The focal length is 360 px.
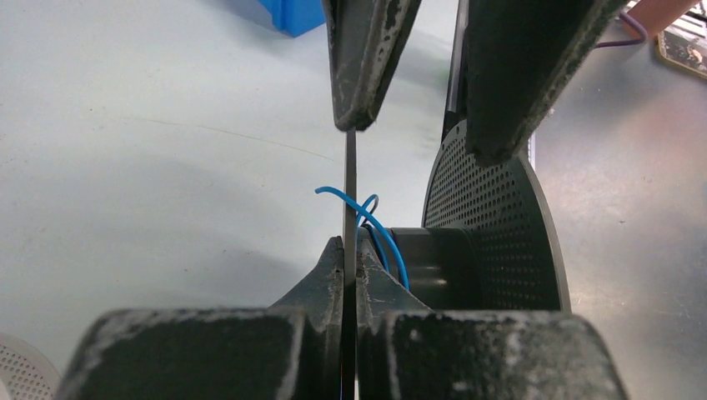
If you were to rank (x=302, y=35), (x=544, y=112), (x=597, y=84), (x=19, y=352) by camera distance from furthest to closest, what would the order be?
(x=597, y=84)
(x=302, y=35)
(x=19, y=352)
(x=544, y=112)

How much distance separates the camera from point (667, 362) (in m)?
0.42

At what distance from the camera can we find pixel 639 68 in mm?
604

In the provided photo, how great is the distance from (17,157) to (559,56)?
0.45 metres

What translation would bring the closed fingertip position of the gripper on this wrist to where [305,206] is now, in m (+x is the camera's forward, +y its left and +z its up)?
(0.240, 0.053, 0.013)

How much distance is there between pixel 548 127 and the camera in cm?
50.8

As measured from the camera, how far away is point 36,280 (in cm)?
31.0

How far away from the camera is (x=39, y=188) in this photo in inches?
13.24

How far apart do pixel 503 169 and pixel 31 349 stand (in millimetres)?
382

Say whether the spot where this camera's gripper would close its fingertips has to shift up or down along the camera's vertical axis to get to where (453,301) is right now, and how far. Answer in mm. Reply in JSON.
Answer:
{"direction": "down", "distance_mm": 27}

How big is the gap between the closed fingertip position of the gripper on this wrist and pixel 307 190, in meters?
0.25

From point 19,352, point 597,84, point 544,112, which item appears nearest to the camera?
point 544,112

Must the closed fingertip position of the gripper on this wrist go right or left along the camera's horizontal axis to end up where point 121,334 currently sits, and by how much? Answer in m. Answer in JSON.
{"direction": "left", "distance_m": 0.020}

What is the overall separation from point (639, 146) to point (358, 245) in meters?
0.60

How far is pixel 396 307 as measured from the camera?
0.08 meters

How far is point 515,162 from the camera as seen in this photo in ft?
0.45

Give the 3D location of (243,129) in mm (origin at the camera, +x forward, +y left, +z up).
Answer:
(404, 128, 80)

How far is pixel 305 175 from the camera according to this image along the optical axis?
40.2 centimetres

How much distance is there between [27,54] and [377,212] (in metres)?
0.41

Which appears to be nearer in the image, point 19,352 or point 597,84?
point 19,352

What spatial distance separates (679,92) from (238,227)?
743 mm

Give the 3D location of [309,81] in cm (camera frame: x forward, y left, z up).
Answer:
(44.7, 5.8, 14.9)

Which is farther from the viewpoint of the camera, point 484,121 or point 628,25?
point 628,25

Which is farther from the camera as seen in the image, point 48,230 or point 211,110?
point 211,110

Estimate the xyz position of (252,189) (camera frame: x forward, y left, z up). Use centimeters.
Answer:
(38.2, 11.1, 1.1)

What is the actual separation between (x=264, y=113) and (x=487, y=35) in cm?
35.3

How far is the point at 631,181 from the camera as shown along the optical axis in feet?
1.67
